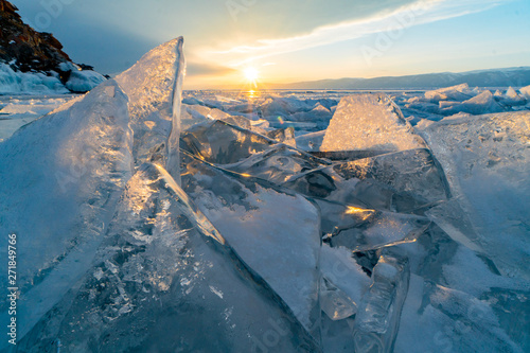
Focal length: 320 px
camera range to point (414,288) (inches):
33.6
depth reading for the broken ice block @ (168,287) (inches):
23.7
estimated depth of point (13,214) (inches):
29.2
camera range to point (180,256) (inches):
24.7
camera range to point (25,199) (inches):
30.1
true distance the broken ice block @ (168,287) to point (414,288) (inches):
24.9
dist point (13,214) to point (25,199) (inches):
1.6
